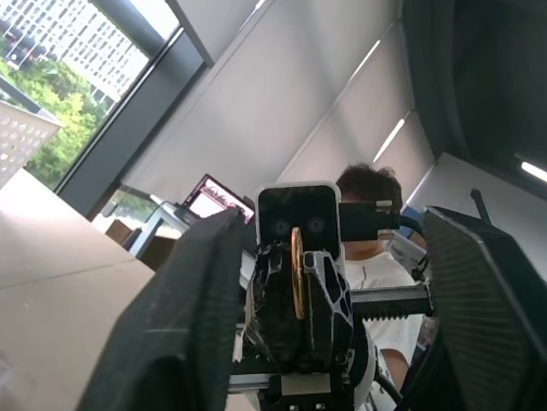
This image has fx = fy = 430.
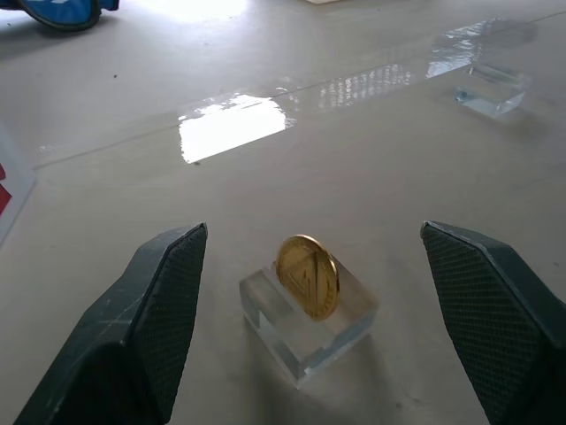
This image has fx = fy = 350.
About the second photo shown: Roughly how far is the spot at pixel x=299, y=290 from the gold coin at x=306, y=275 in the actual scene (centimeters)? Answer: Estimated: 0.6 cm.
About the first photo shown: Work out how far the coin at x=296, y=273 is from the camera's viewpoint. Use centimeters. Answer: Depth: 12.3 cm.
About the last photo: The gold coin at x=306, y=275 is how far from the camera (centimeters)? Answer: Roughly 10.5 cm from the viewpoint.
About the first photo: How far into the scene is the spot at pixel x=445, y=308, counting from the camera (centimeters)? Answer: I'd say 8.9 cm.
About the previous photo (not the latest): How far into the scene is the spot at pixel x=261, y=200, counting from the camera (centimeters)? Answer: 21.9 cm or so.
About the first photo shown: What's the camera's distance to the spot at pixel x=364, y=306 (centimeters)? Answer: About 19.7 cm.
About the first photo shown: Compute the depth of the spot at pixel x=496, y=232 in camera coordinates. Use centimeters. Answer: 7.9 cm or so.
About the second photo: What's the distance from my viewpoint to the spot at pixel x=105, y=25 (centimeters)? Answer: Somewhere near 35.3 cm.
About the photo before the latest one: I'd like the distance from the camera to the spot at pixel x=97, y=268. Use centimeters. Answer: The depth is 54.9 cm.
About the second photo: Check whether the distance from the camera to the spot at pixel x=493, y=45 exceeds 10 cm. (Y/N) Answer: Y
